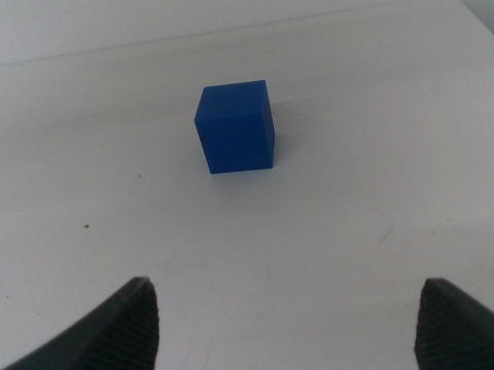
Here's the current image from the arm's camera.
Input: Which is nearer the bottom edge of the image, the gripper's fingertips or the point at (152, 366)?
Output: the point at (152, 366)
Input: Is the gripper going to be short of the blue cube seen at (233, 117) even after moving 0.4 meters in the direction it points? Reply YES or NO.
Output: NO
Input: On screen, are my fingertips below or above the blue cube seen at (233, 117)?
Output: below
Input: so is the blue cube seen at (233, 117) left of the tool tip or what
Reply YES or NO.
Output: YES
